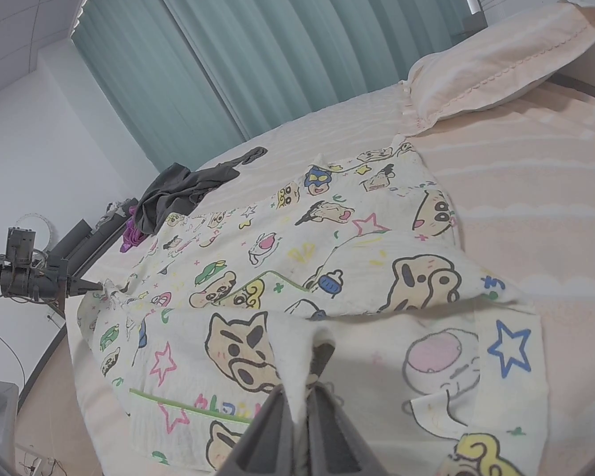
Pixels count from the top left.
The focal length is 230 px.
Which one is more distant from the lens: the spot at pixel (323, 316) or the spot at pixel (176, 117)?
The more distant is the spot at pixel (176, 117).
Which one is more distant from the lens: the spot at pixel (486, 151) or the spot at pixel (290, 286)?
The more distant is the spot at pixel (486, 151).
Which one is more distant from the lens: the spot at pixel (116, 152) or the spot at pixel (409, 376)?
The more distant is the spot at pixel (116, 152).
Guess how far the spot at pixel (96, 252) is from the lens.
That's 1966 millimetres.
